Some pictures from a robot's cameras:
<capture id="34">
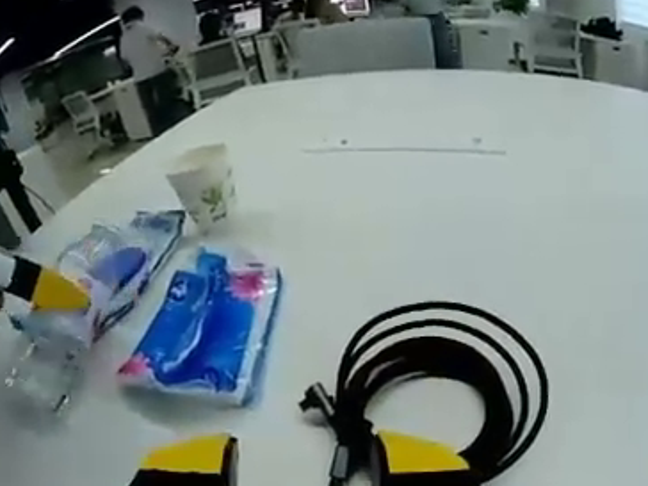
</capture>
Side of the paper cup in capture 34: left.
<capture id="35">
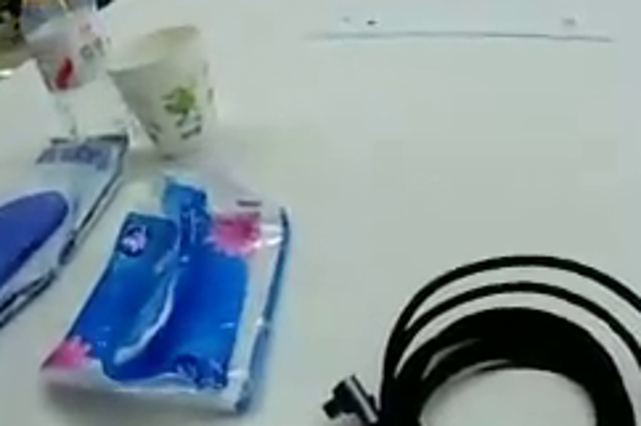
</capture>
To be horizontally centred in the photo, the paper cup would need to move right.
